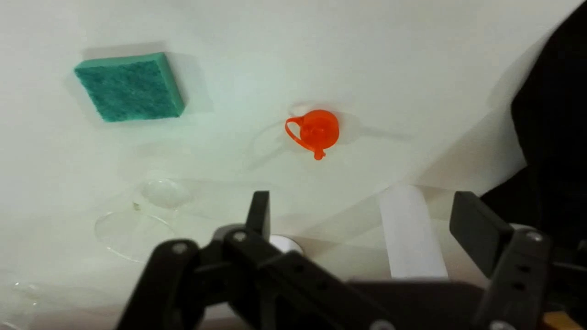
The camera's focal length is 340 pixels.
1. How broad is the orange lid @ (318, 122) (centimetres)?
About 4.4 cm.
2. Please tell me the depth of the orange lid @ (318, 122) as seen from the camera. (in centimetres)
About 34.3 cm.
